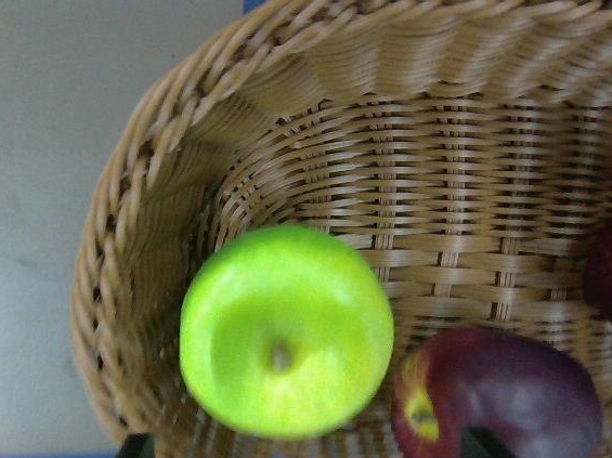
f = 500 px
Operator: If this photo were rotated 90 degrees clockwise, would the green apple located at (285, 336) be above or below the red apple located at (507, 383)?
Robot: Above
Operator: Someone meant to say 'the right one' of the green apple located at (285, 336) and the red apple located at (507, 383), as the camera sees them, but said 'the left one' by mistake. Which did they intend, the green apple located at (285, 336) or the red apple located at (507, 383)?
Robot: The red apple
